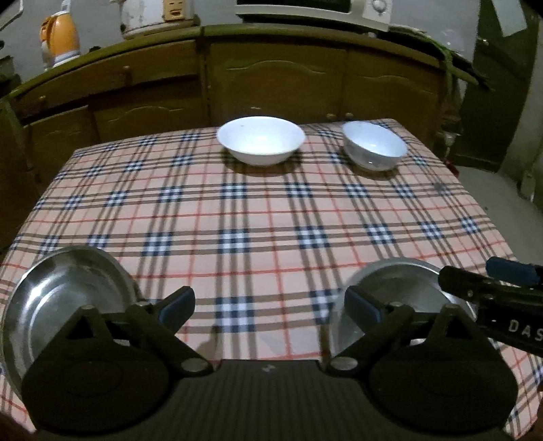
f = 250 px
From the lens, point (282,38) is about 20.1 inches away.
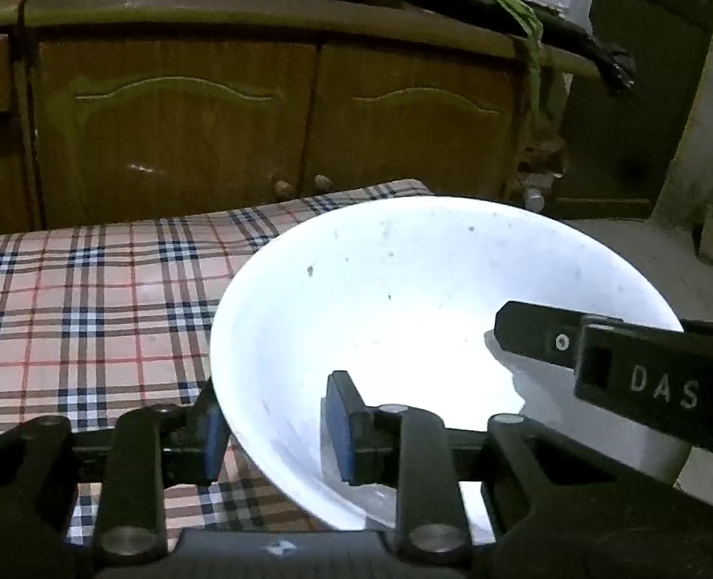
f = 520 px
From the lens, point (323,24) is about 24.1 inches away.
